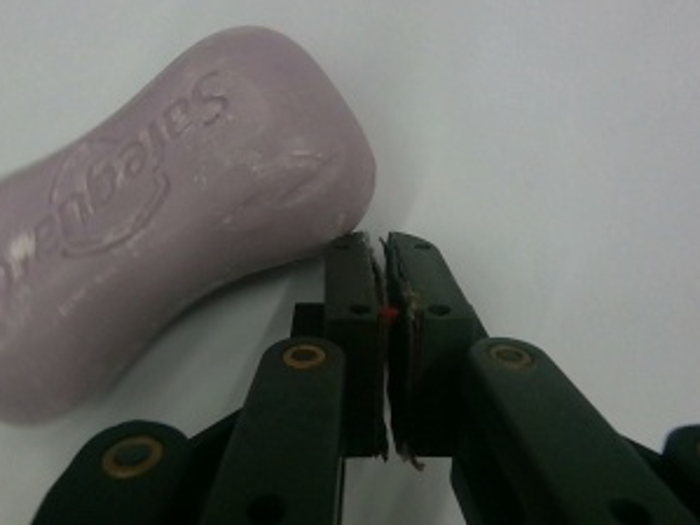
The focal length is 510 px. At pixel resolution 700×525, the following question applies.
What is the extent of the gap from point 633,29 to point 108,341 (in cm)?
13.5

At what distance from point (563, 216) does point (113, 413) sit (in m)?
0.11

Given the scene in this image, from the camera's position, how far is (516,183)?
0.380 feet

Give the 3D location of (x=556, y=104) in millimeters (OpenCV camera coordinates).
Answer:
(47, -37, 119)

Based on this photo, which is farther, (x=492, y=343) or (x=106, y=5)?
(x=106, y=5)

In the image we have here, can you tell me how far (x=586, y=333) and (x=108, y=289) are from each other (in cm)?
9.6

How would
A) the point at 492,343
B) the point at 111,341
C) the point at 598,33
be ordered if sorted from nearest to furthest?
the point at 492,343
the point at 111,341
the point at 598,33

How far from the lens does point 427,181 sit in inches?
4.62

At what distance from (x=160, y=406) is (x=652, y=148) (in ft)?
0.41

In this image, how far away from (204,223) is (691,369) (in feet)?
0.33

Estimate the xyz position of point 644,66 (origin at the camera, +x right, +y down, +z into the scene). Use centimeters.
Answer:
(6.8, -4.5, 11.9)

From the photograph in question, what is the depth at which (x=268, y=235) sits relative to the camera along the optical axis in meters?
0.09

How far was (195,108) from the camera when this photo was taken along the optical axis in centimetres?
9.3

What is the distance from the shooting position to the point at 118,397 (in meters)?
0.11

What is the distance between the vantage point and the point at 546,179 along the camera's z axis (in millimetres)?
116

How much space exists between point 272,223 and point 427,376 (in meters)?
0.04

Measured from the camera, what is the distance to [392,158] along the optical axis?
0.390 ft

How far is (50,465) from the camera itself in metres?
0.11

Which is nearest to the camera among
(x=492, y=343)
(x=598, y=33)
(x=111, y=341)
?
(x=492, y=343)

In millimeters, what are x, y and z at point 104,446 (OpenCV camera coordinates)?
(-28, 21, 57)

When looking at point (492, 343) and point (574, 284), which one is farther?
point (574, 284)

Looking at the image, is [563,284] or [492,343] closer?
[492,343]

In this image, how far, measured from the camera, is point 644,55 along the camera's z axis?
0.12 meters
